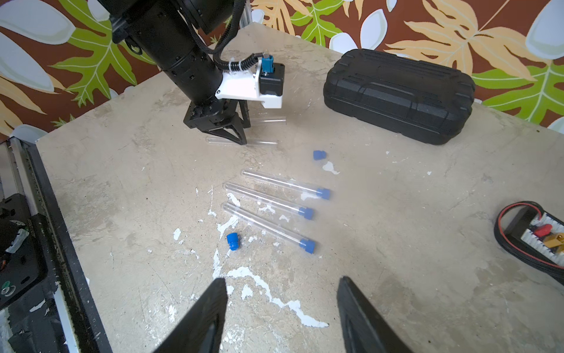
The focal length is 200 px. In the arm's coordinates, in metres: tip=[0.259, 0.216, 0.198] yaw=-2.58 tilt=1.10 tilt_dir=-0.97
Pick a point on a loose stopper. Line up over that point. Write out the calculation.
Loose stopper: pixel (232, 240)
Going straight down, the gripper lands at: (292, 316)
Offset right in the image ≈ -0.085 m
Offset up in the image ≈ 0.084 m
Image right, in the arm's axes = (cos(yaw), sin(yaw)) = (cos(-2.58), sin(-2.58)) = (-0.846, -0.533)
Image up, in the arm's axes = (-sin(yaw), cos(yaw)) = (0.533, -0.846)
Move = offset right · image right + offset up · image up = -0.085 · (-0.846, -0.533) + 0.084 · (0.533, -0.846) = (0.117, -0.026) m
New position = tip + move = (0.259, 0.216) + (0.117, -0.026) = (0.376, 0.190) m
Length of the move = √(0.117² + (-0.026)²) = 0.120 m
Lined up before the move (within 0.02 m)? 0.120 ≥ 0.02, so no
